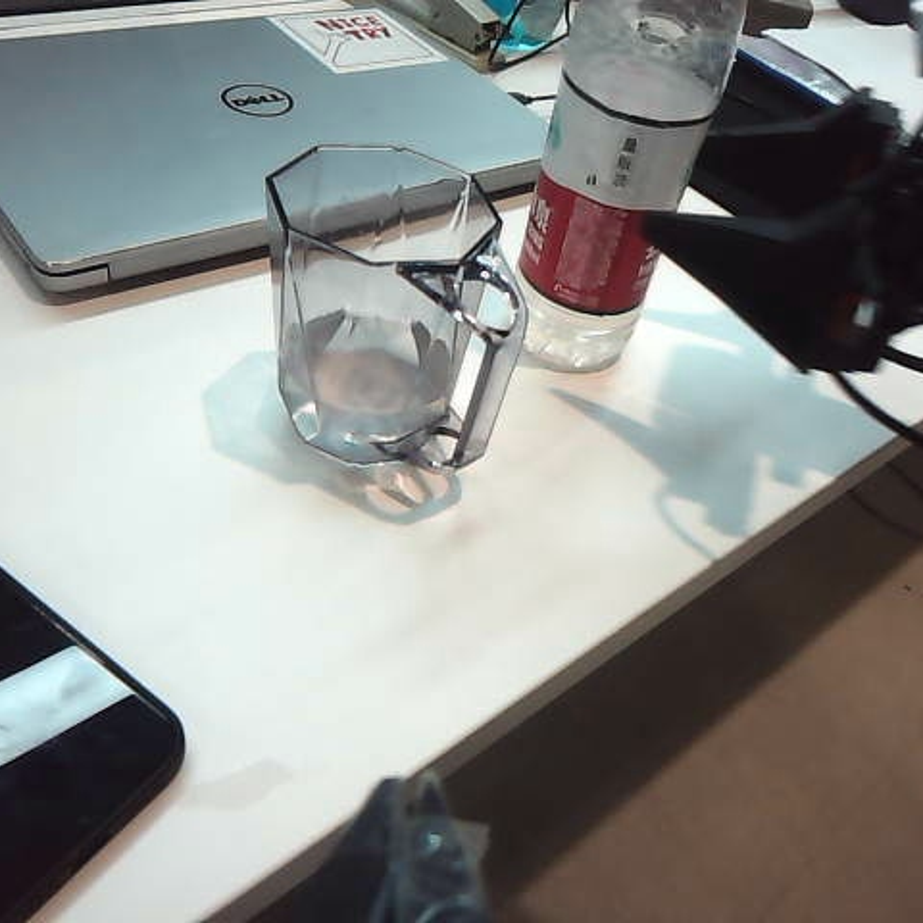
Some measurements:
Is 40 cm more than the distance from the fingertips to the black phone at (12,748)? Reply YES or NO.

YES

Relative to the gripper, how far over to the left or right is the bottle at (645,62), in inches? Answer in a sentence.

Lining my fingers up with the bottle at (645,62) takes a sideways move of 2.5 in right.

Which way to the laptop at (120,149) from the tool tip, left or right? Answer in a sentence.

Relative to the gripper, the laptop at (120,149) is on the left.

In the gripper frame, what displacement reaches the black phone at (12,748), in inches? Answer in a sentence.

The TCP reaches the black phone at (12,748) after a tool-frame translation of 4.9 in left, 4.2 in down and 4.3 in forward.

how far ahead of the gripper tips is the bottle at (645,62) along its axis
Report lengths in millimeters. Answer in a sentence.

Along the gripper's pointing direction, the bottle at (645,62) lies ahead of the fingertips by 297 mm.

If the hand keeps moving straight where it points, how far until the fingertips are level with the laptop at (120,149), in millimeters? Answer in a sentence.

Measured along the approach axis, the fingertips are short of the laptop at (120,149) by 402 mm.

